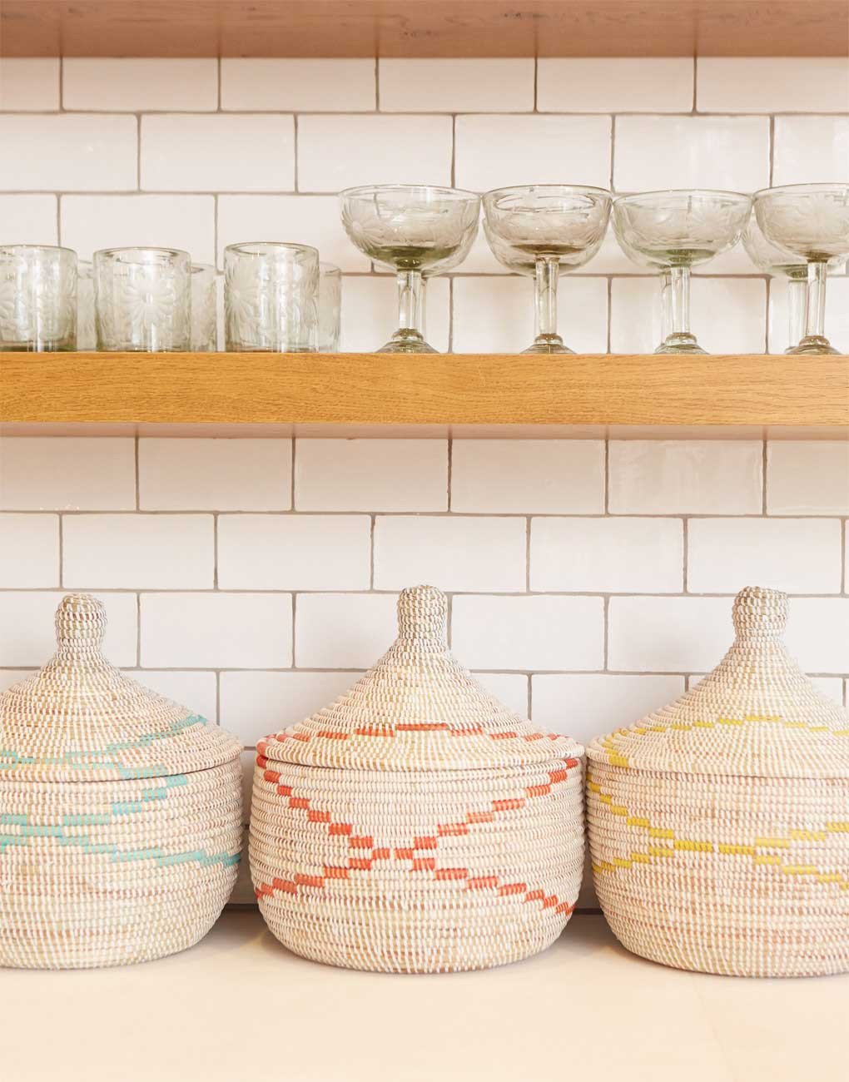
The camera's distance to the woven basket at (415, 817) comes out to 5.0 ft.
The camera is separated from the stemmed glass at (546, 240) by 5.2 ft.
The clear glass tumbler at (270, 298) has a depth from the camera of 5.2 ft.
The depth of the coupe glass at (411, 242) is 5.1 ft.
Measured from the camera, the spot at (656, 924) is 5.1 ft away.
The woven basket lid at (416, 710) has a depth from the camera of 5.1 ft.
